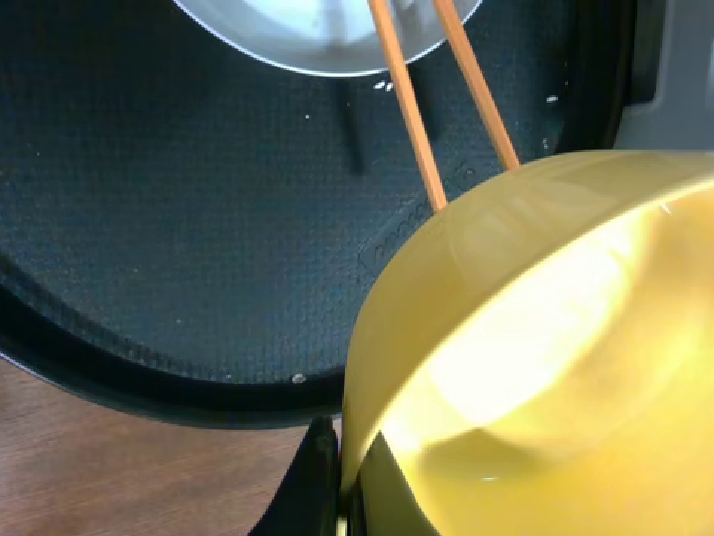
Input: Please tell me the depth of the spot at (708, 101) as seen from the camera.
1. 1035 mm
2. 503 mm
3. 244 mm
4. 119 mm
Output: 3
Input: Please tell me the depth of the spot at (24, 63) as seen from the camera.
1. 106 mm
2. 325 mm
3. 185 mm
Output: 3
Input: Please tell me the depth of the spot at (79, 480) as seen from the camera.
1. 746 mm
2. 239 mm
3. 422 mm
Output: 2
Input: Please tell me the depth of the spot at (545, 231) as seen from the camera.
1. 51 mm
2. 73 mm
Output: 2
